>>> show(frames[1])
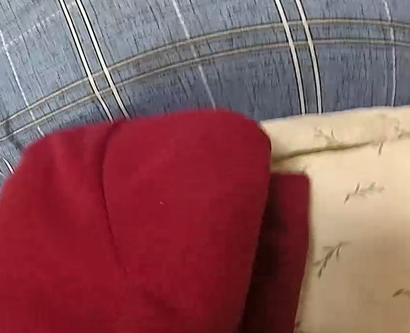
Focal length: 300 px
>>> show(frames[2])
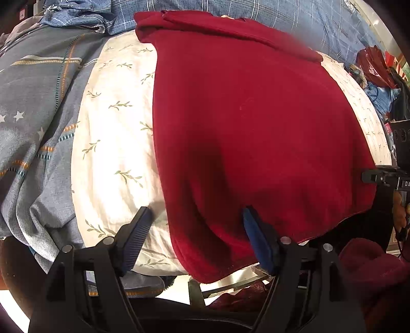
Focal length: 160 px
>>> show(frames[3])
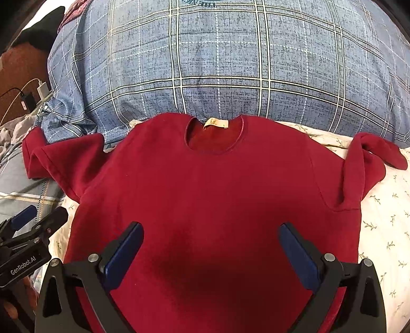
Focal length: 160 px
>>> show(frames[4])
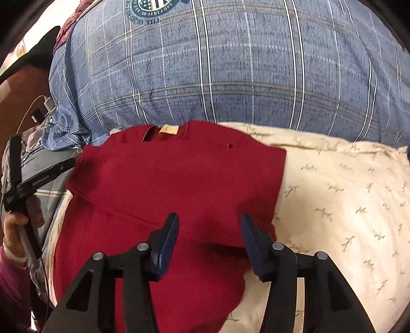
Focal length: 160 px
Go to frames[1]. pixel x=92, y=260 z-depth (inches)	5
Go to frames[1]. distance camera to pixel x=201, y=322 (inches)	3
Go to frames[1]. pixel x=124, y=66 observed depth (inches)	9
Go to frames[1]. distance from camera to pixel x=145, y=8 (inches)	8
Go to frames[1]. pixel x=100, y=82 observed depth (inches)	9
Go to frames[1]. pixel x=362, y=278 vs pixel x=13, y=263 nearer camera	pixel x=362, y=278
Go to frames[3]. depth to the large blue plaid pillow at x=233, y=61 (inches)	9
